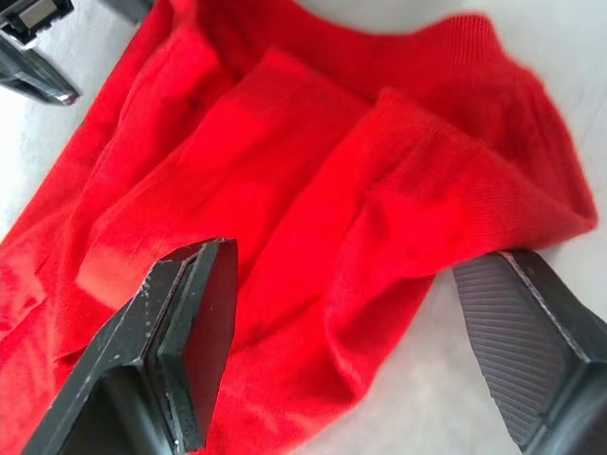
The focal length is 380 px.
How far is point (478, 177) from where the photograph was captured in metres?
0.08

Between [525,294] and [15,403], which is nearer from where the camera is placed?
[525,294]

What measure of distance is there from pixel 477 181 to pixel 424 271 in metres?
0.02

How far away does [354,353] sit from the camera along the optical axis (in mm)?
94

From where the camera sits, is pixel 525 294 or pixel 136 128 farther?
pixel 136 128

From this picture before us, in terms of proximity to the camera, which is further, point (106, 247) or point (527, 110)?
point (106, 247)

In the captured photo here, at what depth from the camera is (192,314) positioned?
64mm

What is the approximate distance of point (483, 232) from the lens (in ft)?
0.25

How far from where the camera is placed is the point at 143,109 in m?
0.14

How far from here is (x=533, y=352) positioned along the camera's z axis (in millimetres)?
66

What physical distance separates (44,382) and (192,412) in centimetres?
13.1

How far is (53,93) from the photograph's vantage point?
17.1cm

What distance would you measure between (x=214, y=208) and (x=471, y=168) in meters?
0.08

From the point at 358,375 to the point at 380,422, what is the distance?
20 millimetres

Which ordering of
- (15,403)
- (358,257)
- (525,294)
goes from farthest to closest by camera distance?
(15,403)
(358,257)
(525,294)

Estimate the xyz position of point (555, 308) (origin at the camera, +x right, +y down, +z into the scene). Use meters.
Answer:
(0.044, 0.014, 0.064)

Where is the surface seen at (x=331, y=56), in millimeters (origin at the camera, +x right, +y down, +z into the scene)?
(10, -60, 131)

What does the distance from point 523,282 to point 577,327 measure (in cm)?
1.1

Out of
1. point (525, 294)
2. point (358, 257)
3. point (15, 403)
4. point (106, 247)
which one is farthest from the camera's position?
point (15, 403)

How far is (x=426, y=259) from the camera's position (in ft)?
0.28

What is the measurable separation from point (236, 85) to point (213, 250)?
78mm

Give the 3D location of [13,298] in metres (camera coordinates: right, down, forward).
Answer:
(-0.130, 0.032, 0.165)

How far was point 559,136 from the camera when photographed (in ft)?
0.29
